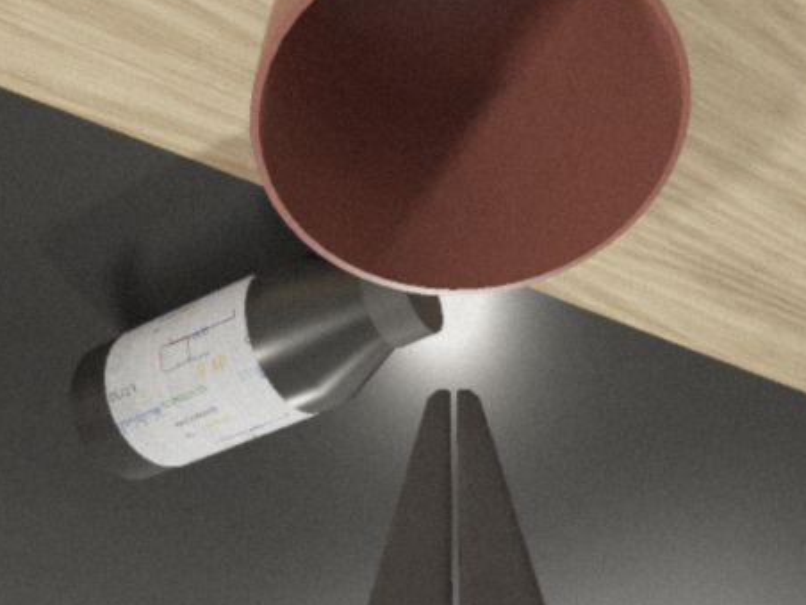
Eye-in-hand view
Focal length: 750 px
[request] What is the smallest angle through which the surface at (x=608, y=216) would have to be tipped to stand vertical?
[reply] Around 0 deg.
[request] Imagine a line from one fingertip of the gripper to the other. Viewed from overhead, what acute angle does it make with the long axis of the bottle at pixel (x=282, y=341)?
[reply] Around 27 deg.
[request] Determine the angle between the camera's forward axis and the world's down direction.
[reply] Around 47 deg.
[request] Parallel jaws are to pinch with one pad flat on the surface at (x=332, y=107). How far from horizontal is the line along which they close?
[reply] Around 7 deg.
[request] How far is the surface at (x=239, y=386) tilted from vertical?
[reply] Around 62 deg.
